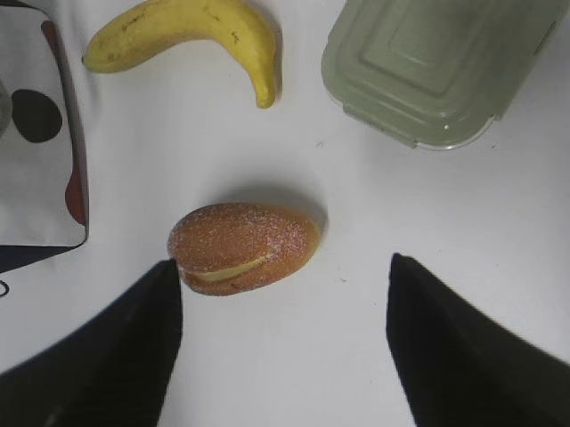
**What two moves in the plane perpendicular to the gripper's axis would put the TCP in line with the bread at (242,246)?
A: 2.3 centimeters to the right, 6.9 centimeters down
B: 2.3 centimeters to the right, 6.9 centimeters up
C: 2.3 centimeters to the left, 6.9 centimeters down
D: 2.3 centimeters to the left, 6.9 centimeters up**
C

